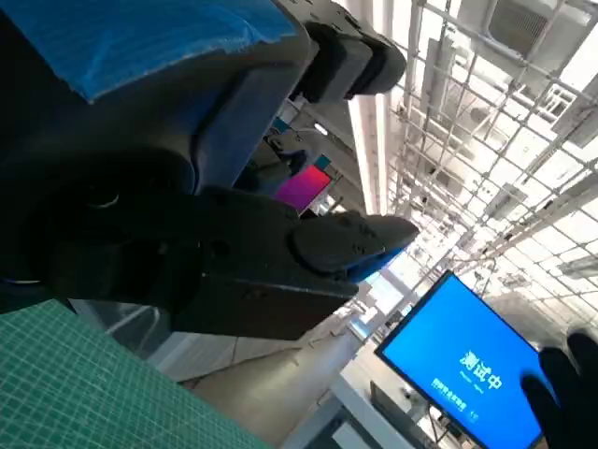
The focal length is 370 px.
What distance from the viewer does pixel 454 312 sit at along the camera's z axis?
1074mm

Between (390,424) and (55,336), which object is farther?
(390,424)

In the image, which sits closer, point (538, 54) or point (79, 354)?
point (79, 354)

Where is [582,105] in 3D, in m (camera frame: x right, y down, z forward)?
(1.896, -0.809, 2.415)

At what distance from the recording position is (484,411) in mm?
1069

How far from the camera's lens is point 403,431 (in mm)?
964

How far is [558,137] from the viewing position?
2720 mm

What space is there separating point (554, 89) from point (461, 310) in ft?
7.350

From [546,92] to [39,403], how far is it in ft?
10.297

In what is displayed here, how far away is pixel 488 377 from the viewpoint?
42.22 inches

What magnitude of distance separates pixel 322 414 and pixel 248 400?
106.9 centimetres

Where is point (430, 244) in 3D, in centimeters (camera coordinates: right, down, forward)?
(162.2, 21.7, 448.1)

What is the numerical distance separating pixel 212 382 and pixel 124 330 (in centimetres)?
64.0

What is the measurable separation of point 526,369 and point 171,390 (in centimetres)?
108.2

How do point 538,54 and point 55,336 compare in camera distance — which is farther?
point 538,54

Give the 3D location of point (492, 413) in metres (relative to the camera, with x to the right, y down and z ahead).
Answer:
(0.575, 0.551, 1.070)

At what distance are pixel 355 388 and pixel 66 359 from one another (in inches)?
31.41

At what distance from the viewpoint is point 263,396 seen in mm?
2113

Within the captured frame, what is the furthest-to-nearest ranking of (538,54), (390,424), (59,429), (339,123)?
(339,123) → (538,54) → (390,424) → (59,429)

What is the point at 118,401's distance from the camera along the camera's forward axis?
1.113 feet

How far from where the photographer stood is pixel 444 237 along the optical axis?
4.464 meters

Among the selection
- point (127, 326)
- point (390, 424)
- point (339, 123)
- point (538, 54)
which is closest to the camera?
point (390, 424)

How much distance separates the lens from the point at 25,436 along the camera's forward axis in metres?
0.247
